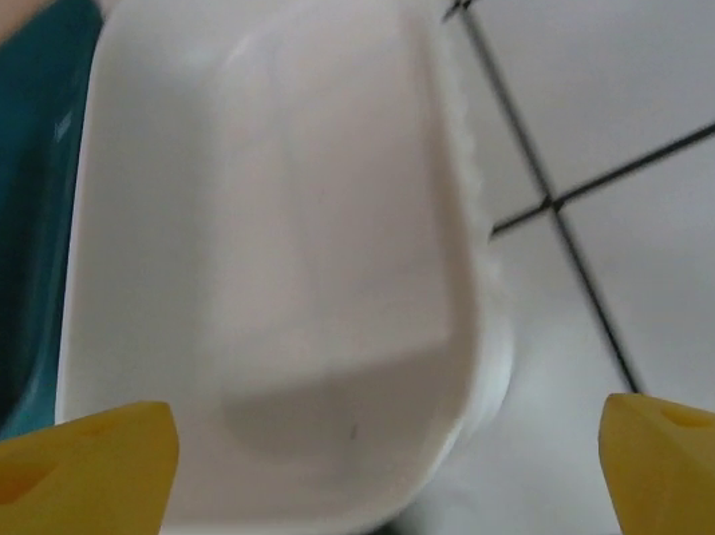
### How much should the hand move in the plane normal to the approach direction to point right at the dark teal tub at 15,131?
Left 0.249m, down 0.027m.

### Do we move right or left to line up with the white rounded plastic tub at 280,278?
Left.

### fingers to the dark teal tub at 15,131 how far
0.379m.

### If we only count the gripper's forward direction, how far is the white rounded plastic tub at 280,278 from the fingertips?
0.131m.

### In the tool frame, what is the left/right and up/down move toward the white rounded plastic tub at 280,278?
Left 0.043m, down 0.050m.

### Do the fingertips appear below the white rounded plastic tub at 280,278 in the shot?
Yes.

